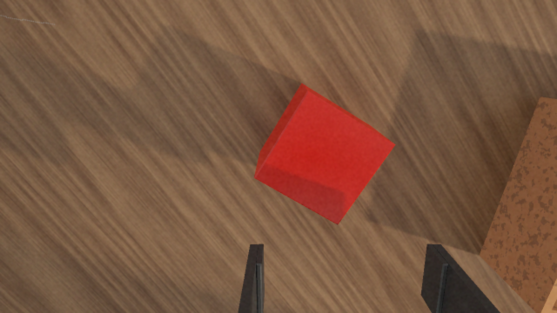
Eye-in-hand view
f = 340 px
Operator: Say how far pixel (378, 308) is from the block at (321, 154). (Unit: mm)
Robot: Estimated: 134 mm.
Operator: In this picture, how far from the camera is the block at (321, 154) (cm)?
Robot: The depth is 15.0 cm.
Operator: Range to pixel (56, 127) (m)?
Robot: Pixel (56, 127) sits about 0.194 m away.
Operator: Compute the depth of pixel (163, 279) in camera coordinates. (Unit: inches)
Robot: It's 8.7 in away.
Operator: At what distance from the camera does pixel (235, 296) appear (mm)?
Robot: Approximately 224 mm.
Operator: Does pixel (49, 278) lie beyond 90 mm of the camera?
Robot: Yes.
